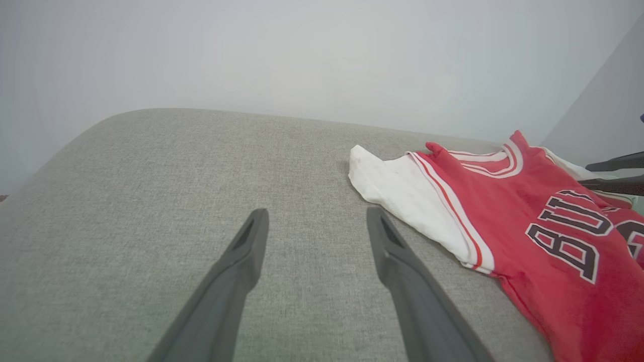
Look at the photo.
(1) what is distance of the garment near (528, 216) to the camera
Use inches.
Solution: 10.0
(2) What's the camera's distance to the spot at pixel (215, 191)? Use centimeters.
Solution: 23.0
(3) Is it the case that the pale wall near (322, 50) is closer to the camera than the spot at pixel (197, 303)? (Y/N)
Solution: N
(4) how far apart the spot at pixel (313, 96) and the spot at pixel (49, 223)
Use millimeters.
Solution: 456
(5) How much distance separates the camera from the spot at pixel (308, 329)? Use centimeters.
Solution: 15.3
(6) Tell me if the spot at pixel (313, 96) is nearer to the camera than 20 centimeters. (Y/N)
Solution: N
